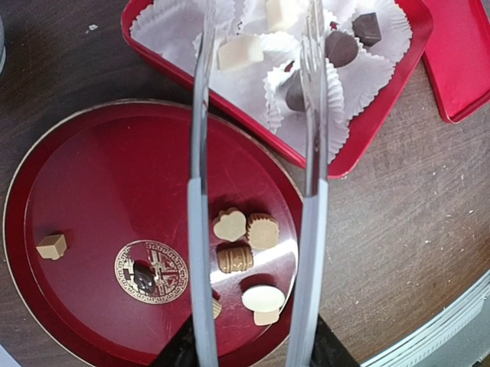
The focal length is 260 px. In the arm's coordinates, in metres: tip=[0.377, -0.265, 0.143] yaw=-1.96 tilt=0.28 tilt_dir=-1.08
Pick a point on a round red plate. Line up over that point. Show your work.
Round red plate: pixel (101, 181)
Where the gripper would land: (228, 229)
Offset right in the picture ≈ -0.106 m
Offset up in the picture ≈ 0.040 m
Picture right, in the arm's axes = (cos(yaw), sin(yaw)) = (cos(-1.96), sin(-1.96)) = (-0.379, -0.925)
Picture up, in the arm's axes = (-sin(yaw), cos(yaw)) = (0.925, -0.379)
Move = offset right * picture right + offset up * picture up = -0.106 * (-0.379, -0.925) + 0.040 * (0.925, -0.379) = (0.077, 0.083) m
New position = tip + move = (0.377, -0.265) + (0.077, 0.083) = (0.454, -0.182) m
Length of the move = sqrt(0.077^2 + 0.083^2) = 0.113 m
Already lined up (within 0.02 m)? 0.113 >= 0.02, so no
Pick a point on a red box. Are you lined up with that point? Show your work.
Red box: pixel (364, 126)
Where the gripper would land: (228, 229)
Offset right in the picture ≈ 0.101 m
Offset up in the picture ≈ 0.084 m
Picture right, in the arm's axes = (cos(yaw), sin(yaw)) = (cos(-1.96), sin(-1.96)) = (-0.379, -0.925)
Picture up, in the arm's axes = (-sin(yaw), cos(yaw)) = (0.925, -0.379)
Move = offset right * picture right + offset up * picture up = 0.101 * (-0.379, -0.925) + 0.084 * (0.925, -0.379) = (0.039, -0.125) m
New position = tip + move = (0.377, -0.265) + (0.039, -0.125) = (0.416, -0.390) m
Length of the move = sqrt(0.039^2 + (-0.125)^2) = 0.131 m
Lined up (within 0.02 m)? 0.131 >= 0.02, so no
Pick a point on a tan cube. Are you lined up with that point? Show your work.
Tan cube: pixel (51, 248)
Where the gripper would land: (228, 229)
Offset right in the picture ≈ -0.158 m
Offset up in the picture ≈ -0.014 m
Picture right, in the arm's axes = (cos(yaw), sin(yaw)) = (cos(-1.96), sin(-1.96)) = (-0.379, -0.925)
Picture up, in the arm's axes = (-sin(yaw), cos(yaw)) = (0.925, -0.379)
Move = offset right * picture right + offset up * picture up = -0.158 * (-0.379, -0.925) + (-0.014) * (0.925, -0.379) = (0.047, 0.151) m
New position = tip + move = (0.377, -0.265) + (0.047, 0.151) = (0.424, -0.114) m
Length of the move = sqrt(0.047^2 + 0.151^2) = 0.158 m
Lined up (within 0.02 m)? 0.158 >= 0.02, so no
